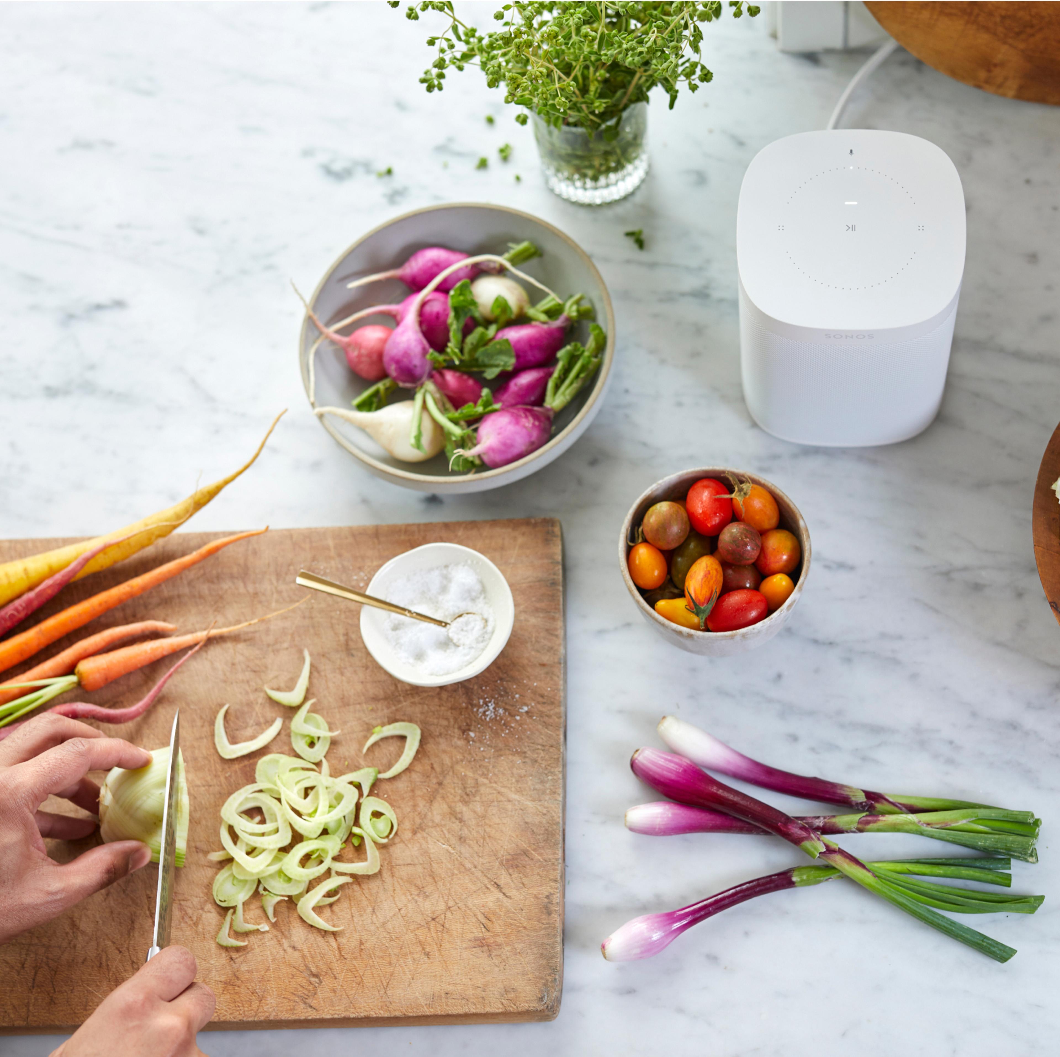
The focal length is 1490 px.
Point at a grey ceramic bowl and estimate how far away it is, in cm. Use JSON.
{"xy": [466, 239], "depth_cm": 87.2}
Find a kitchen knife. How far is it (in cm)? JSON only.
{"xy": [167, 848], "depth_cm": 75.0}
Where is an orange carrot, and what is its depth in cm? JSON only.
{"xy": [146, 654], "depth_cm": 81.4}
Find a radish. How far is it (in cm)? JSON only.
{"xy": [444, 261], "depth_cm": 85.2}
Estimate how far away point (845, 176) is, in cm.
76.2
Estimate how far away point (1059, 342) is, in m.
0.848
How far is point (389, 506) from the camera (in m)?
0.866
